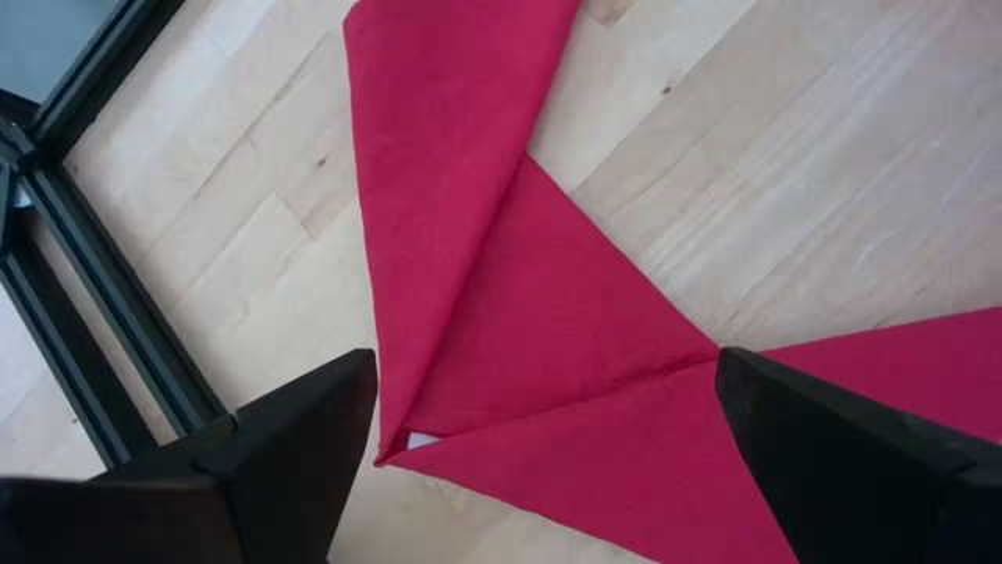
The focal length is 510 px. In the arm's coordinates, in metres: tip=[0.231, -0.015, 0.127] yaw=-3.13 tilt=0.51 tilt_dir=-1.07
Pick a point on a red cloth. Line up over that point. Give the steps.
Red cloth: pixel (548, 365)
Going straight down, the gripper lands at: (601, 353)
Error right in the image ≈ -0.026 m
Error up in the image ≈ -0.007 m
Image right, in the arm's axes = (cos(yaw), sin(yaw)) = (cos(-3.13), sin(-3.13)) = (-1.000, -0.012)
Image up, in the arm's axes = (-sin(yaw), cos(yaw)) = (0.012, -1.000)
Move = error right · image right + error up · image up = -0.026 · (-1.000, -0.012) + (-0.007) · (0.012, -1.000) = (0.026, 0.007) m
New position = tip + move = (0.231, -0.015) + (0.026, 0.007) = (0.257, -0.008) m
Length of the move = √(0.026² + 0.007²) = 0.027 m
Lined up before the move (within 0.02 m)? 0.027 ≥ 0.02, so no
